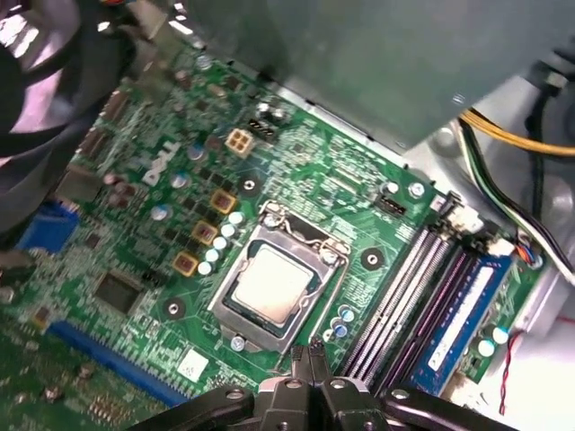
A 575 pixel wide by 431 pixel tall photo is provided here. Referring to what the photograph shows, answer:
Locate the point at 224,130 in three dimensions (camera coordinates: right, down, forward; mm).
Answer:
(-34, -48, 190)

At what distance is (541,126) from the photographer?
0.654 feet

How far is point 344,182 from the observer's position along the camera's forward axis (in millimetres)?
189

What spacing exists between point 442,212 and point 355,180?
0.153 feet

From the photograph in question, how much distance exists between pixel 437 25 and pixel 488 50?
1.6cm

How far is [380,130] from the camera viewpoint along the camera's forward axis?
18.3 cm

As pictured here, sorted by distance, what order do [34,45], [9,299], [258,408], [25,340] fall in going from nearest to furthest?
[258,408], [34,45], [25,340], [9,299]

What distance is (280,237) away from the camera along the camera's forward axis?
18.2cm

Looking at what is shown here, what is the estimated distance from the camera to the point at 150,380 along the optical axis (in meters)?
0.178

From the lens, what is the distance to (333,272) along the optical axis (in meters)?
0.185

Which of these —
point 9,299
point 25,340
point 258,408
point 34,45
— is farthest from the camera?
point 9,299

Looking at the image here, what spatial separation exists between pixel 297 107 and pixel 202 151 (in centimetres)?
5.6

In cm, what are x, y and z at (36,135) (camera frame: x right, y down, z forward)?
(-9.1, -3.1, 12.7)

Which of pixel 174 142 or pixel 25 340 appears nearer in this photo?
pixel 25 340

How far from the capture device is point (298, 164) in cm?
19.0

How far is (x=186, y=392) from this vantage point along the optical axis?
0.182 metres

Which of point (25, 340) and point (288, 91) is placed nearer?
point (25, 340)

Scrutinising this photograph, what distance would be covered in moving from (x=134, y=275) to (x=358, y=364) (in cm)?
12.5

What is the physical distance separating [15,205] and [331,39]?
132mm

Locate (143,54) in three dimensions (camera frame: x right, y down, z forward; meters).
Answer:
(-0.066, -0.076, 0.161)

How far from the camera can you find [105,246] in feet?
0.611

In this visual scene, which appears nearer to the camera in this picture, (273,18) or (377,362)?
(273,18)

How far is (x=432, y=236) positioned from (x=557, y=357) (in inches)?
3.97
